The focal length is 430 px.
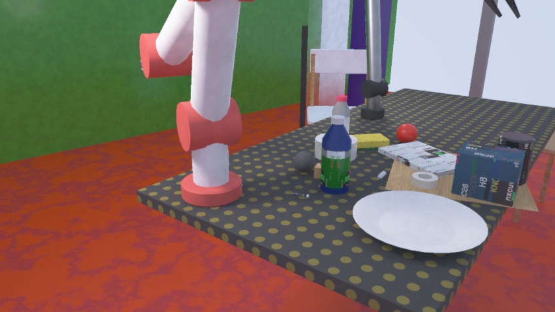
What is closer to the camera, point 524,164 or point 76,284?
point 524,164

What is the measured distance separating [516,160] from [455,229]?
8.55 inches

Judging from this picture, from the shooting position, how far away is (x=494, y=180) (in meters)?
0.90

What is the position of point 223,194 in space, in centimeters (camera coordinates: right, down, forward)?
(-11.0, 7.9, 88.4)

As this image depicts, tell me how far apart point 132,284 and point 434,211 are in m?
1.46

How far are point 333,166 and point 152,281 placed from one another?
129.1 cm

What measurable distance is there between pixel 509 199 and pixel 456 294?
1.09 m

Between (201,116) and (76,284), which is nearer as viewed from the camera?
(201,116)

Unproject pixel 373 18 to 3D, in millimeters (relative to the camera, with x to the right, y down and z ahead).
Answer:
(326, -467, 1465)

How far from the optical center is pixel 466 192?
93.8cm

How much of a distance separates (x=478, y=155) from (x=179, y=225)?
178.9 cm

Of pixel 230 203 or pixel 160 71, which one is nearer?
pixel 230 203

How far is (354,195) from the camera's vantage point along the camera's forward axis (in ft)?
3.10

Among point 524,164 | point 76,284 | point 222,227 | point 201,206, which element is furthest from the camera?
point 76,284

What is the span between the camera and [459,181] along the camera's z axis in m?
0.94

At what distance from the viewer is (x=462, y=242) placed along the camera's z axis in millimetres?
745

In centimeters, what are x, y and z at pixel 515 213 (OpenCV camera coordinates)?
(132.0, 32.1, 239.9)

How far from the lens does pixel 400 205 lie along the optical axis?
882 mm

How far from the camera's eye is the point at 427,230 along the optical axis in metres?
0.80

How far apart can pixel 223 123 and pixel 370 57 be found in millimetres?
820

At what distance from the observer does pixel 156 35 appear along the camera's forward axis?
3.181 feet

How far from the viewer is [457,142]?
4.260 ft

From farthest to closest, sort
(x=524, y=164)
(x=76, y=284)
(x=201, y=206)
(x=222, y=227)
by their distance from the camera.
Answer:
(x=76, y=284) > (x=524, y=164) > (x=201, y=206) > (x=222, y=227)
